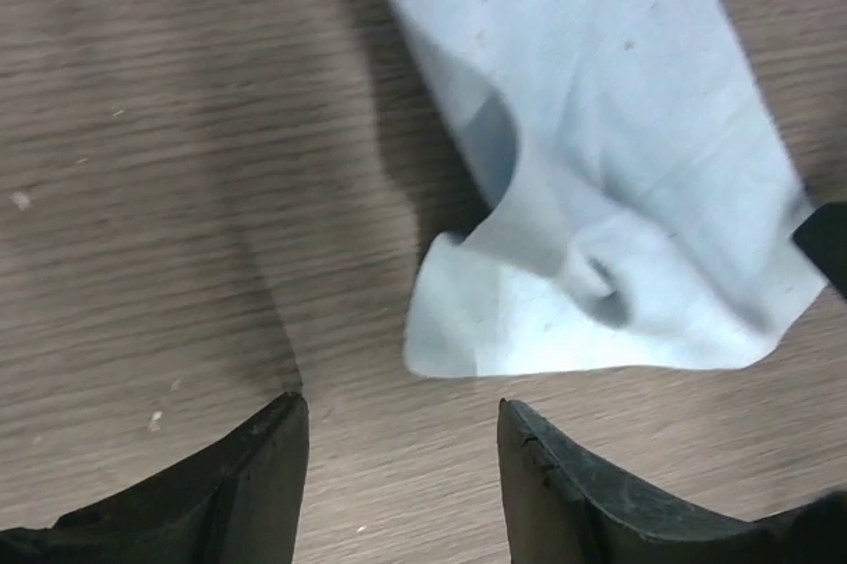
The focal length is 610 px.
Should the hand be moved left or right to match up with the blue cloth at pixel (622,184)? Reply in plain English.

It's right for the blue cloth at pixel (622,184).

How far in front of the end effector tip, along its axis, is the blue cloth at pixel (622,184)? Reply in plain English.

Something like 3.5 centimetres.

